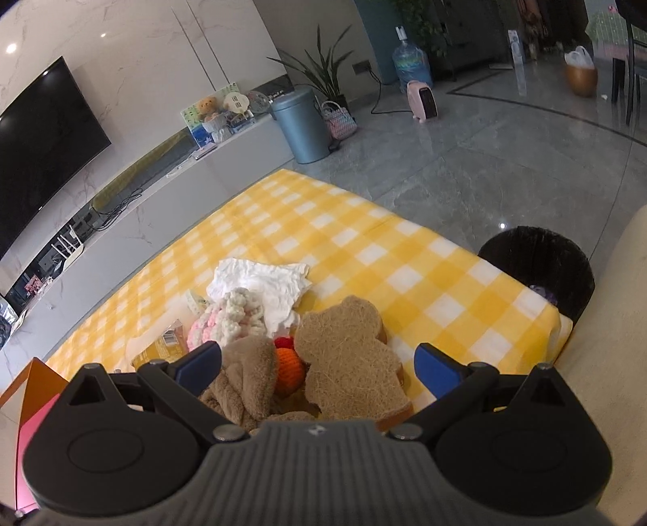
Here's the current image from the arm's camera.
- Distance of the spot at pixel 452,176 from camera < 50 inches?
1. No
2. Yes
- 2.
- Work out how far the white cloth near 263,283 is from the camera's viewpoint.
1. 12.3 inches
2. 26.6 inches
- 1.
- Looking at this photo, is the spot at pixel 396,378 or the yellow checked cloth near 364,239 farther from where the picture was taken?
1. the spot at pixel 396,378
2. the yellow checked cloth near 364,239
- 2.
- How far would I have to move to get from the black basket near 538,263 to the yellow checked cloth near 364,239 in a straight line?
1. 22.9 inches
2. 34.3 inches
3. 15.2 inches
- 3.
